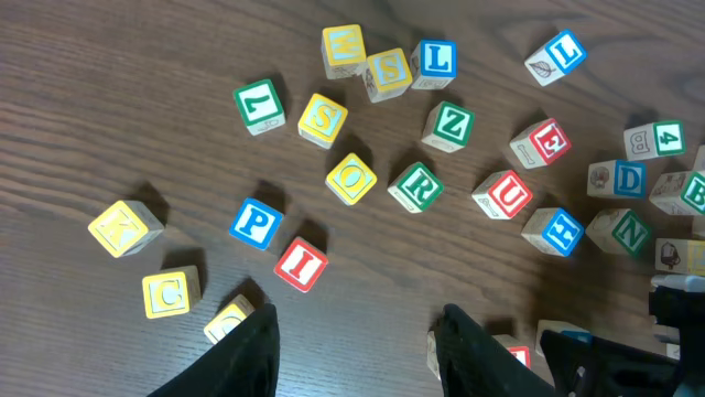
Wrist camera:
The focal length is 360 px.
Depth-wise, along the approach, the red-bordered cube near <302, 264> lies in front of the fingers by 6 inches.
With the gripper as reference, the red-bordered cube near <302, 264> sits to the left.
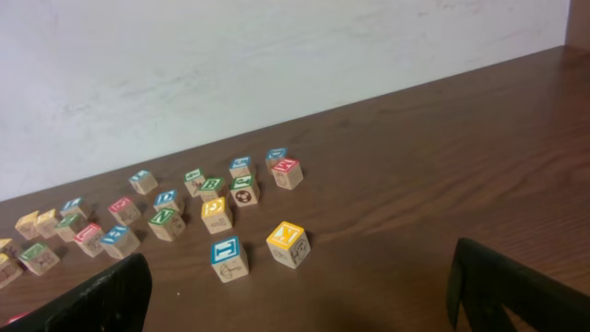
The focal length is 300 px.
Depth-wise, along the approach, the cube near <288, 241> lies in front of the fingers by 6 inches.
